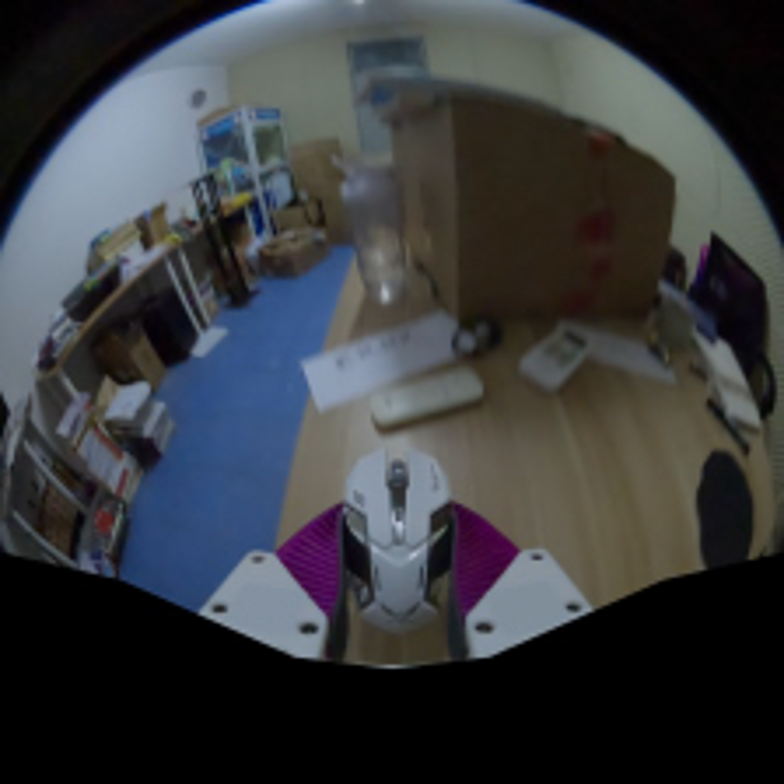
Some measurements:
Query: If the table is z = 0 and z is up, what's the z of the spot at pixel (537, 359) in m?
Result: 0.016
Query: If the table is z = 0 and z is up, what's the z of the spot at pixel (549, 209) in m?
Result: 0.175
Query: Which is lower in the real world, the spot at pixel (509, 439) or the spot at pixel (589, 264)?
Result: spot at pixel (509, 439)
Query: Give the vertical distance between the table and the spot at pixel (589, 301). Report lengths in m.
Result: 0.033
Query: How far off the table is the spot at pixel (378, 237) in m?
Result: 0.111
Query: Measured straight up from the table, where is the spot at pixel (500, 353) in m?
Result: 0.000
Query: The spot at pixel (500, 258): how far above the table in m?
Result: 0.104
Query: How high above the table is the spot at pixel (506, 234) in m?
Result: 0.137
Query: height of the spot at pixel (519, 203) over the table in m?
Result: 0.179
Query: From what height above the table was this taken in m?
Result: 0.249
